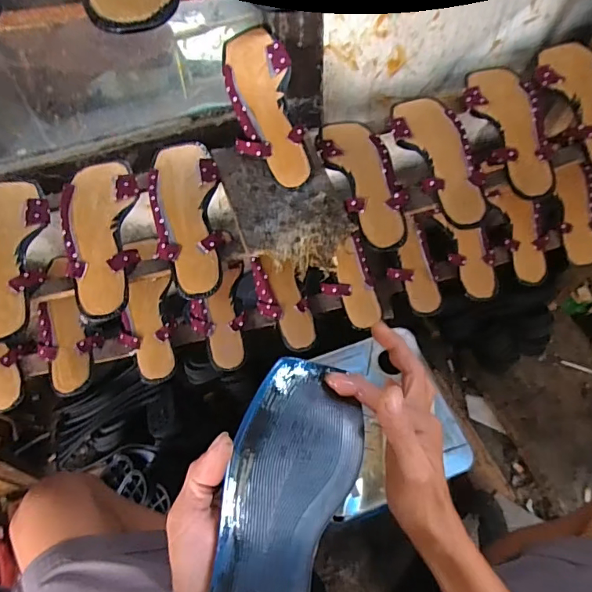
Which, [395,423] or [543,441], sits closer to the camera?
[395,423]

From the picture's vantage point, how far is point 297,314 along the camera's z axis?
29.02 inches

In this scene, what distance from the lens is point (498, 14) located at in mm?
760

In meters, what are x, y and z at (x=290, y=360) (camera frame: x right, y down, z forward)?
(-0.005, 0.051, 0.364)

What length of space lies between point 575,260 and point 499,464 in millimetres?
421

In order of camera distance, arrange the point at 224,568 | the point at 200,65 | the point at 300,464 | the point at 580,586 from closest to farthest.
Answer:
1. the point at 224,568
2. the point at 300,464
3. the point at 580,586
4. the point at 200,65

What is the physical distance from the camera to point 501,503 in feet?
2.775

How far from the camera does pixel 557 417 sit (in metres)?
0.899

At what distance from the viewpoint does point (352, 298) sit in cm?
74.8

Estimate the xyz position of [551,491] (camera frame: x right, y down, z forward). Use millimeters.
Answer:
(463, 354, 832)

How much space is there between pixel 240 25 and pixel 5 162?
0.397 metres

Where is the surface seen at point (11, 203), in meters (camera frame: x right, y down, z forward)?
(-0.370, -0.120, 0.596)

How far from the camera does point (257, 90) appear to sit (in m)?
0.619

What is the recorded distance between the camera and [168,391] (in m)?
0.896

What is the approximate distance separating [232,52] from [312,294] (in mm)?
381

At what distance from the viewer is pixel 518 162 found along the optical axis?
0.639 m

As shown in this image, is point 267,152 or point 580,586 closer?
point 580,586

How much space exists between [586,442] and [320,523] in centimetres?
80.3

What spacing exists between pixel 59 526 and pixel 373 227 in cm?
53.4

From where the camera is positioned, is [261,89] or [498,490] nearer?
[261,89]

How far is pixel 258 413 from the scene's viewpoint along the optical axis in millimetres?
335

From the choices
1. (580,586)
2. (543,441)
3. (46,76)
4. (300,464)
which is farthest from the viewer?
(543,441)

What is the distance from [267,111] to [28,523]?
59.1 cm
